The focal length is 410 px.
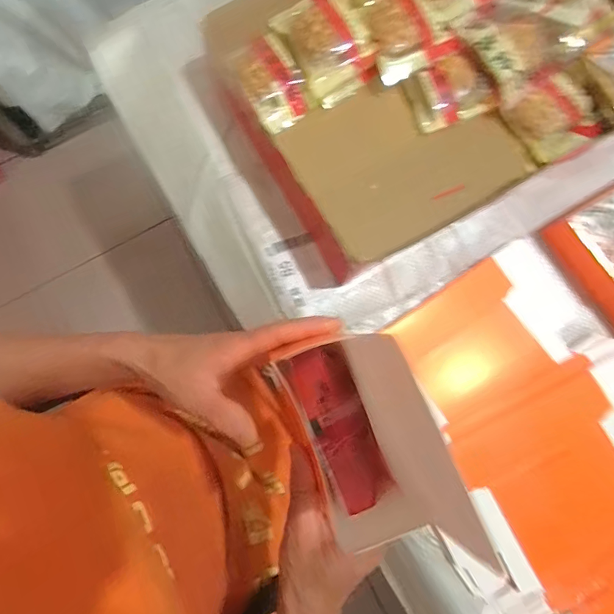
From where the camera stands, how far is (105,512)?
0.27 meters

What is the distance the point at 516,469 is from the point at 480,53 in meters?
0.45

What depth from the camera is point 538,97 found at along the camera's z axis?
47.5cm

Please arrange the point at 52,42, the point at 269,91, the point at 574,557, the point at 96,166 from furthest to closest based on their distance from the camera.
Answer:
1. the point at 96,166
2. the point at 52,42
3. the point at 269,91
4. the point at 574,557

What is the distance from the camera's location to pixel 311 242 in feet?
1.54

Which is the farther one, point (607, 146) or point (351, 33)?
point (607, 146)

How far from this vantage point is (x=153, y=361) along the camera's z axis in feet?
0.98

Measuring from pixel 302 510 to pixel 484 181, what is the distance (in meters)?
0.41

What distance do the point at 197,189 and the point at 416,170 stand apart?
0.27 meters

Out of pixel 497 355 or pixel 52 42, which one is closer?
pixel 497 355

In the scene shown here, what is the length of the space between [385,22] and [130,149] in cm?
95.6

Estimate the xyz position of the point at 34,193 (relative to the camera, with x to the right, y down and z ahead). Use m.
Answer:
(-0.823, -0.345, 1.145)

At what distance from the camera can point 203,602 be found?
354 millimetres

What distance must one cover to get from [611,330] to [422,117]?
0.32 m

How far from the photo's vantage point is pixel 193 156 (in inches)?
19.08

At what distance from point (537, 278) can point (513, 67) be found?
244 mm

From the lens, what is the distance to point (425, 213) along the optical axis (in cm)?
48.0

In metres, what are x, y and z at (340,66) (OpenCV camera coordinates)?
(0.038, -0.289, 0.461)

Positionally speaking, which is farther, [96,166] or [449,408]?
[96,166]

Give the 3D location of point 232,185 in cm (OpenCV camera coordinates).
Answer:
(-9.1, -14.9, 47.3)

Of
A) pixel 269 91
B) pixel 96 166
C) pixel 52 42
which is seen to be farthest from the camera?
pixel 96 166

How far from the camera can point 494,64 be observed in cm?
46.5

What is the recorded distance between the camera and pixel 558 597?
41.6 cm
